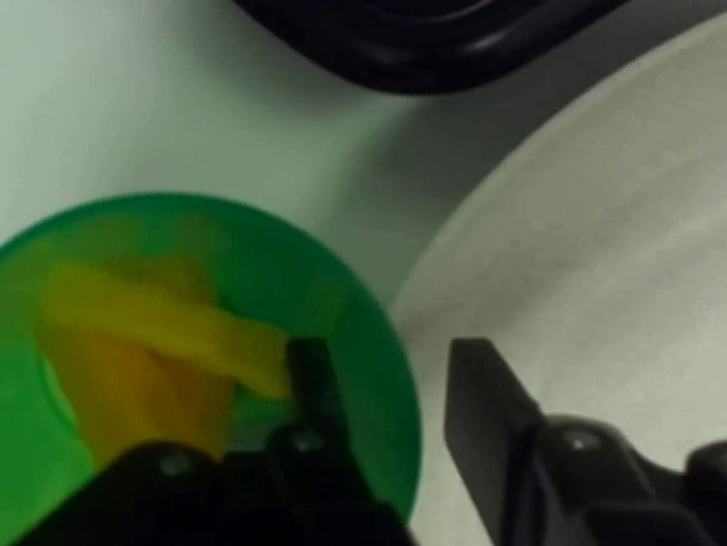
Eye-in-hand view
Next, the distance between the point at (282, 441) and the point at (203, 128). In inches, please. No need to be exact. Say it as you would aloud.
four inches

Which is at a greater distance from the camera, the point at (282, 441) or the point at (203, 128)?
the point at (203, 128)

Please report the distance between the lens and the point at (70, 190). In inches, please. No need to be exact. Say it as you would aloud.
eight inches

Depth of the point at (638, 38) from the viewer? In inches, please. No need to be exact. Say it as you would aloud.
eight inches

